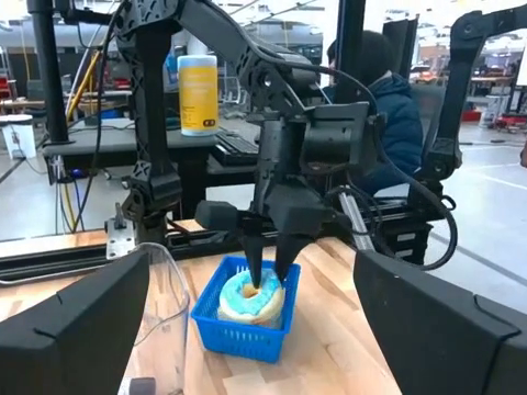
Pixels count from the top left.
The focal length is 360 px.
how far forward along the gripper's axis is the white-iced donut relative to the finger tips
1) 42.5 centimetres 2) 25.2 centimetres
2
How far is the small blue basket at (244, 340) from where the picture was taken?
1) 85.5 centimetres 2) 40.1 centimetres
2
